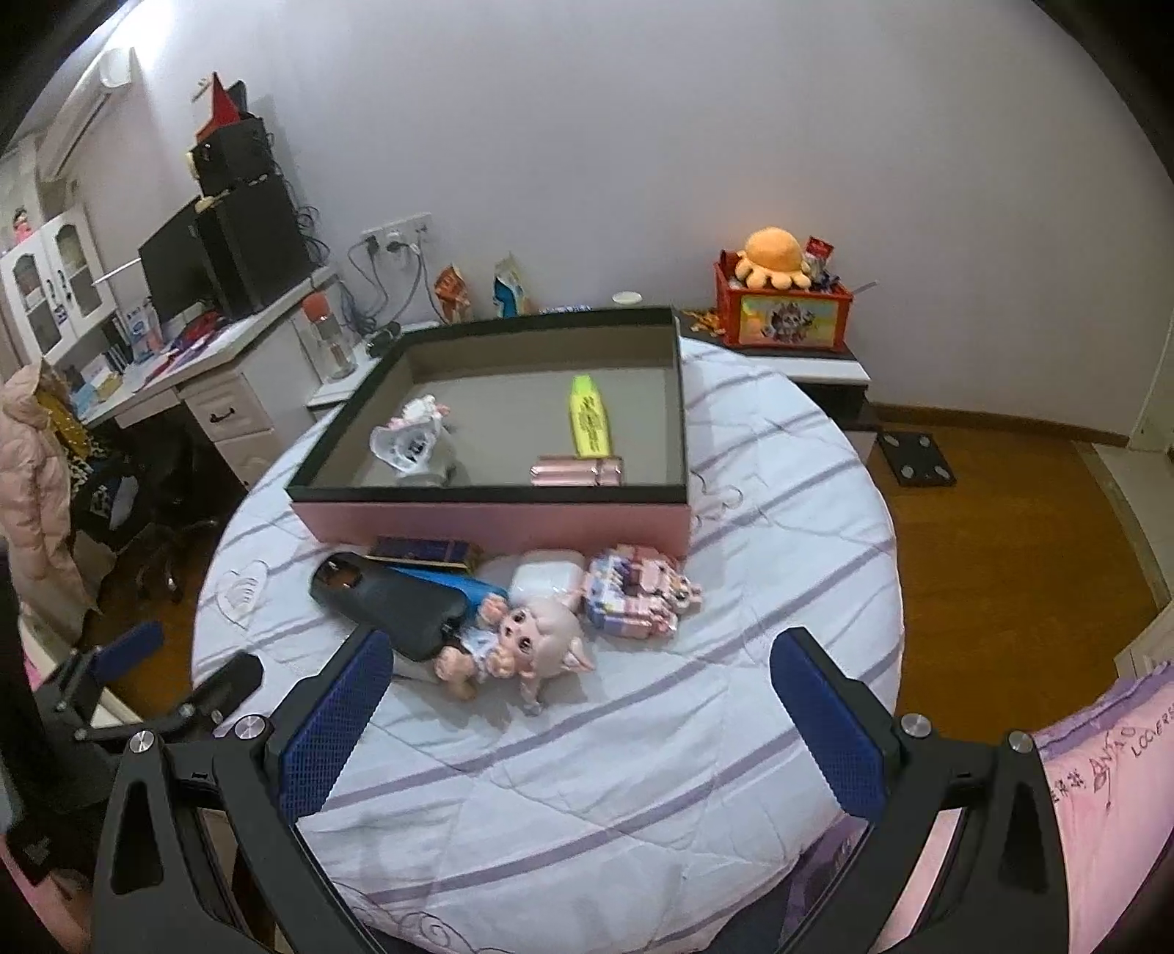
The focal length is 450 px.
Prompt: which is smaller irl, the small pink toy at pixel (x=637, y=594) or the orange plush at pixel (x=772, y=256)
(A) the small pink toy
(B) the orange plush
Response: A

Prompt: If someone slid the small pink toy at pixel (x=637, y=594) over to the yellow highlighter at pixel (x=588, y=419), would it travel up or down in the frame?
(A) up
(B) down
Response: A

Prompt: To bring the orange plush at pixel (x=772, y=256) to the yellow highlighter at pixel (x=588, y=419), should the robot move it toward the left or the right side of the image?
(A) right
(B) left
Response: B

Prompt: Does the small pink toy at pixel (x=637, y=594) lie farther from the camera than the yellow highlighter at pixel (x=588, y=419), or closer to it?
(A) closer
(B) farther
Response: A

Prompt: Is the orange plush at pixel (x=772, y=256) supposed to come closer to the camera or go farther from the camera to get to the small pink toy at pixel (x=637, y=594)?
(A) farther
(B) closer
Response: B

Prompt: Image-space vertical direction needed to move the orange plush at pixel (x=772, y=256) onto the small pink toy at pixel (x=637, y=594): up or down?
(A) down
(B) up
Response: A

